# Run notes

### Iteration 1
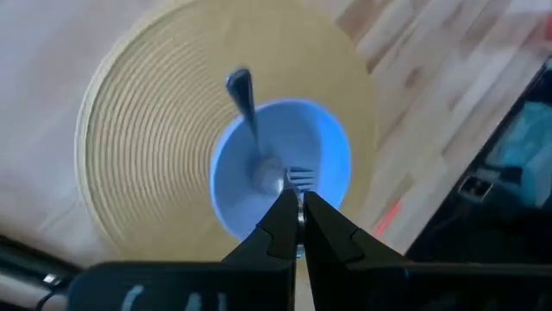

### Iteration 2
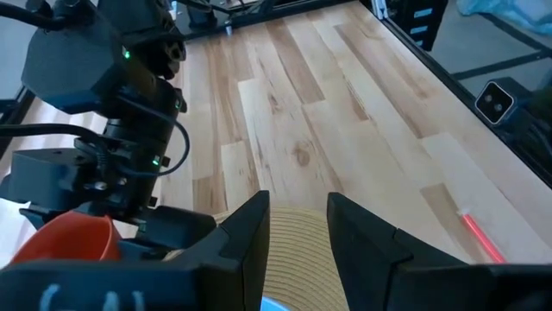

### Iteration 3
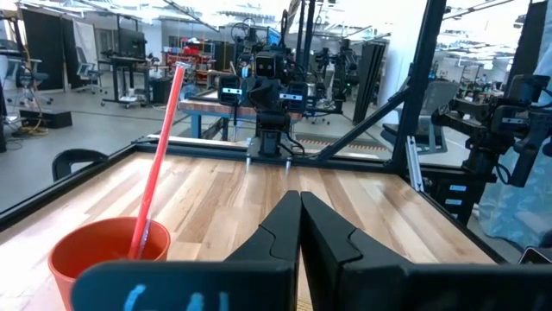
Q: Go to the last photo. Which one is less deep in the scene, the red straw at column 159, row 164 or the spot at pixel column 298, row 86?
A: red straw at column 159, row 164
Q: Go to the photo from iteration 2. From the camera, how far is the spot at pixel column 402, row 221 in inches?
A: 12.5
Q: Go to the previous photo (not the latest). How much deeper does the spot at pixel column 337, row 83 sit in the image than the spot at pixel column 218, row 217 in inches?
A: 5.4
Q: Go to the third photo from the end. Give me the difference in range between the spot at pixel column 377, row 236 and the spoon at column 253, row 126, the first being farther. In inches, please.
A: 8.6
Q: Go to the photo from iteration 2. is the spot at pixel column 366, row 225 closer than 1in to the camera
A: No
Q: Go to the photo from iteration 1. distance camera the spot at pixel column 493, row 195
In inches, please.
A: 20.3
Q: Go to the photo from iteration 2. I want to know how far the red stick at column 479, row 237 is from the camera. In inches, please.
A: 11.6
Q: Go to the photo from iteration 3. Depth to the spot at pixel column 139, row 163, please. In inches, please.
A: 27.1
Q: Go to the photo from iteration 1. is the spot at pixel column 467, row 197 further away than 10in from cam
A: Yes
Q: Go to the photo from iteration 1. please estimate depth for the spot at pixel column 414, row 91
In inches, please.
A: 17.2
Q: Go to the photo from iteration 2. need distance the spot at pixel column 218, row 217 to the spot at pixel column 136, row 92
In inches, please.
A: 7.3
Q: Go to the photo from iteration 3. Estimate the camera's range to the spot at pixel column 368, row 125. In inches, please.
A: 29.8
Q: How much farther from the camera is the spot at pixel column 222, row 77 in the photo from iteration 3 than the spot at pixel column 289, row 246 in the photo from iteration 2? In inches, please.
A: 11.7
